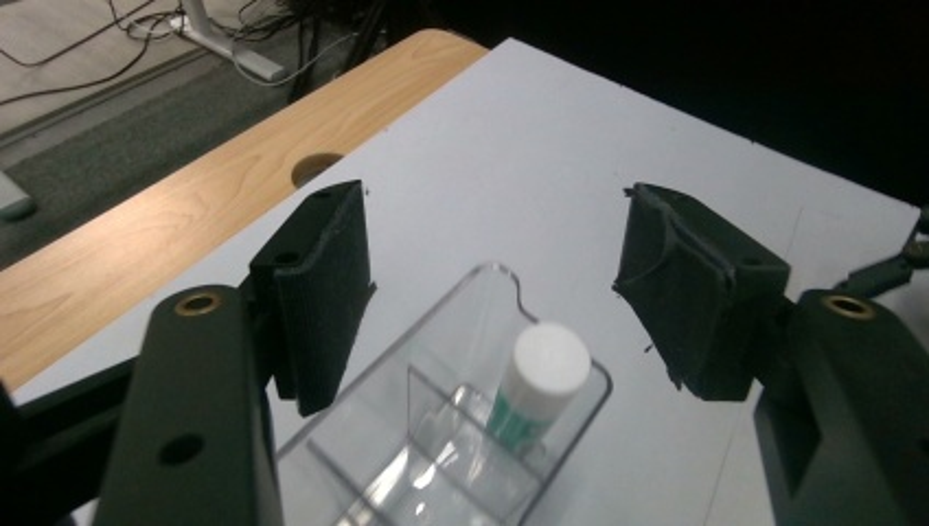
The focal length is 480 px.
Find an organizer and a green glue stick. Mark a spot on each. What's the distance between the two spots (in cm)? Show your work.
Organizer: pixel (437, 472), depth ≈ 22.1 cm
Green glue stick: pixel (546, 373), depth ≈ 15.1 cm
Gap in the image plane ≈ 7.3 cm
Depth gap = 22.1 - 15.1 = 7.0 cm
Total distance = sqrt(gap in the image plane^2 + depth gap^2) = sqrt(7.3^2 + 7.0^2) = 10.1 cm
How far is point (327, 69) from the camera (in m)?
1.490
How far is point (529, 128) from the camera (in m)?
0.386
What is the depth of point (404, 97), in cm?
42.5
